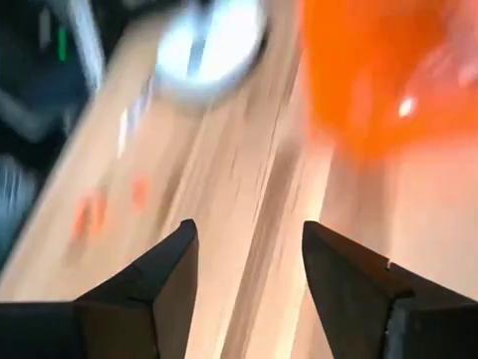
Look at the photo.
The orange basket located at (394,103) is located 0.164 metres from the end effector's fingertips.
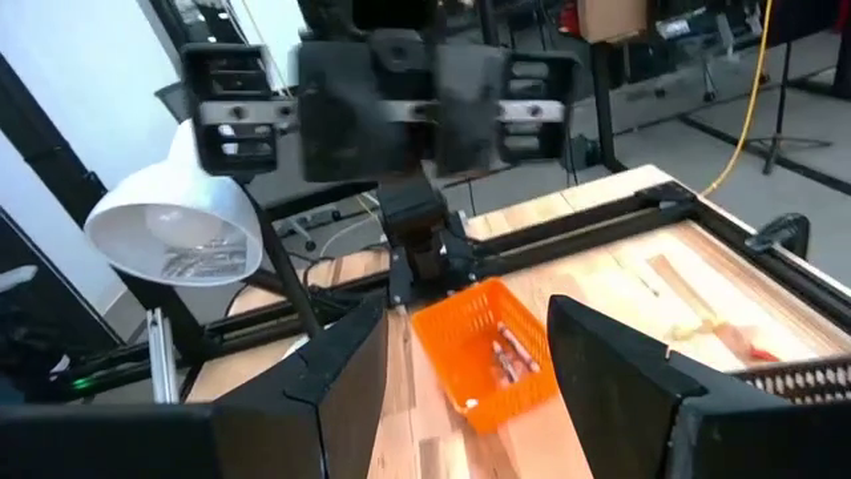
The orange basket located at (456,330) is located 0.411 metres from the end effector's fingertips.
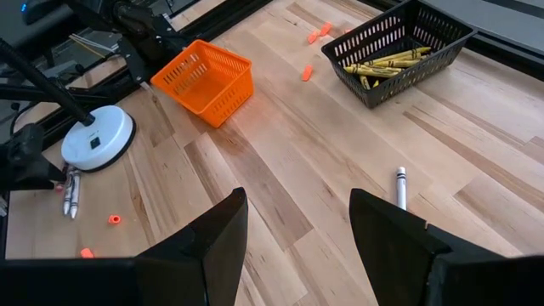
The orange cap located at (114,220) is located 0.379 metres from the end effector's fingertips.
